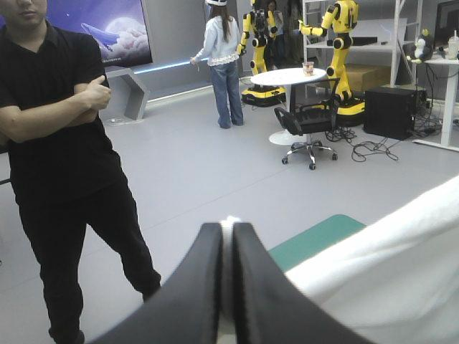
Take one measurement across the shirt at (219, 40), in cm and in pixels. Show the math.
True size ≈ 36.8 cm
Edges: (204, 36), (236, 46)
Apparent size = √((236 - 204)² + (46 - 36)²) = 34 px
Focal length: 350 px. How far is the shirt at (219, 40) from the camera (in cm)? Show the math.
Distance from the camera = focal length · true size / apparent size = 350 · 36.8 / 34 = 378.8 cm
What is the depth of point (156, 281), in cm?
181.5
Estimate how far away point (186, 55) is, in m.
5.024
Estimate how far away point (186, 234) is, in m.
2.375
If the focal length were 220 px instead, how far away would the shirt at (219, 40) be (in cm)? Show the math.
Distance from the camera = focal length · true size / apparent size = 220 · 36.8 / 34 = 238.1 cm
